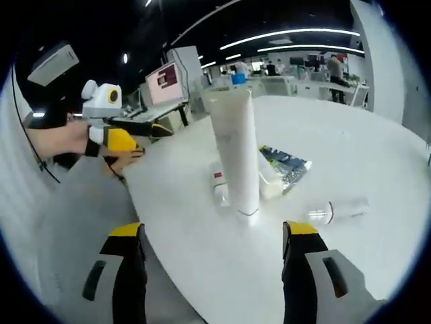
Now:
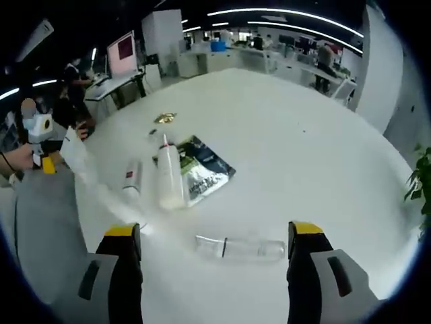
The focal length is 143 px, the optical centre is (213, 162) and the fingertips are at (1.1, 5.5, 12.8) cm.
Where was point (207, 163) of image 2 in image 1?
[285, 161]
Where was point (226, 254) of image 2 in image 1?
[334, 213]
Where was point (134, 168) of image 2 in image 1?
[220, 170]
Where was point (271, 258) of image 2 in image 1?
[365, 208]
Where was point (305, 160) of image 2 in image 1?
[351, 152]
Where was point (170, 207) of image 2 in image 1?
[268, 196]
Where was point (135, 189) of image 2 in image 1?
[228, 186]
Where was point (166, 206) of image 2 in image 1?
[267, 196]
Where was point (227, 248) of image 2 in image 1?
[334, 206]
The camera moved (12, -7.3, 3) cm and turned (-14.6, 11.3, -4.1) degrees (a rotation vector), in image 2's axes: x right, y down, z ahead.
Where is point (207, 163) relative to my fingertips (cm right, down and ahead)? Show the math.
Match in image 1: (285, 161)
Lens distortion: too large to triangulate
Estimated depth ~ 28.6 cm
Right of the camera = (x - centre x) * depth / focal length = (207 - 213) * 28.6 / 143 = -1.2 cm
Down from the camera = (y - centre y) * depth / focal length = (163 - 162) * 28.6 / 143 = 0.2 cm
From the fingertips = (right, down, depth) - fingertips = (-1.2, 0.2, 28.6) - (1.1, 5.5, 12.8) = (-2.3, -5.3, 15.8) cm
Between the fingers? no
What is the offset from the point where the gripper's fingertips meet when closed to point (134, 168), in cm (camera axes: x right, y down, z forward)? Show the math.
Match in image 1: (220, 170)
Lens distortion: too large to triangulate
Estimated depth ~ 26.0 cm
Right of the camera ~ -16.2 cm
Down from the camera ~ 1.2 cm
From the fingertips = (right, down, depth) - fingertips = (-16.2, 1.2, 26.0) - (1.1, 5.5, 12.8) = (-17.3, -4.3, 13.2) cm
Between the fingers? no
